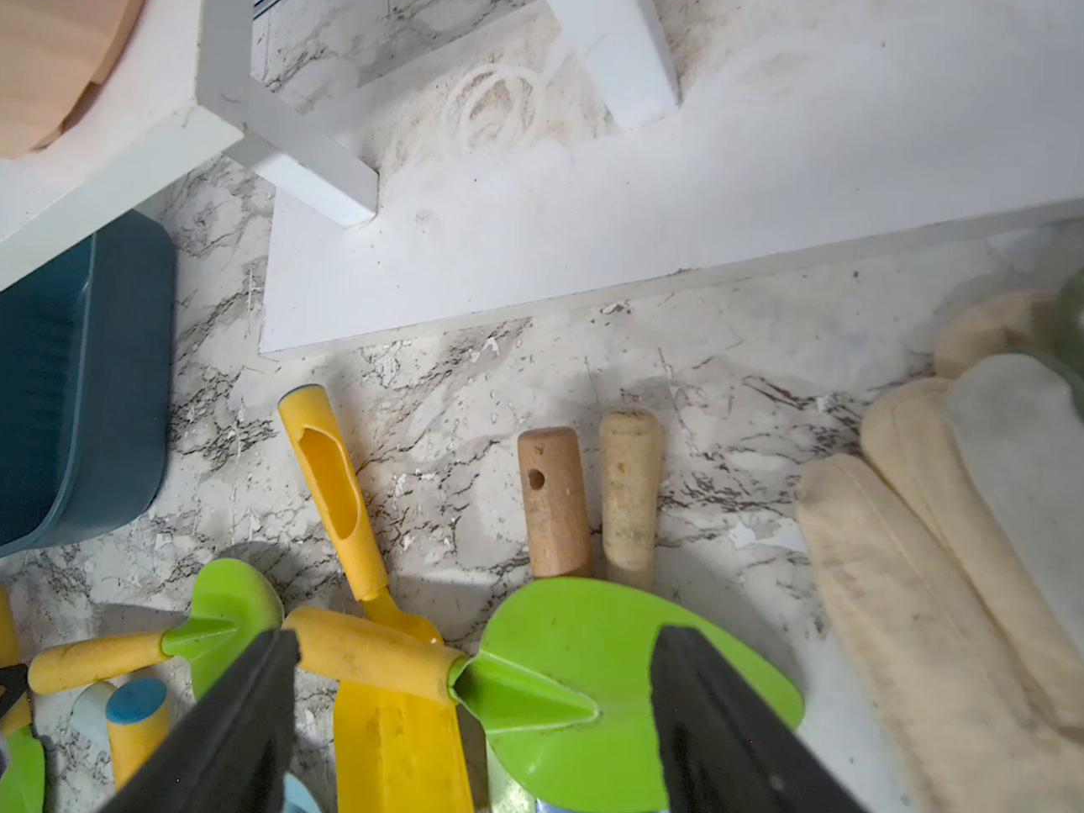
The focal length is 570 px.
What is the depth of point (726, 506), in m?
0.202
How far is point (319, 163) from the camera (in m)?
0.278
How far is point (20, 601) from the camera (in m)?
0.460
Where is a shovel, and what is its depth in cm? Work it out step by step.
Position in the image: (554, 687)
Opposite edges: (496, 755), (592, 581)
Apparent span = √((592 - 496)² + (755 - 581)²) = 199 px
Real span ≈ 6.8 cm
Depth = focal length × real span / apparent span = 570 × 6.8 / 199 = 19.5 cm
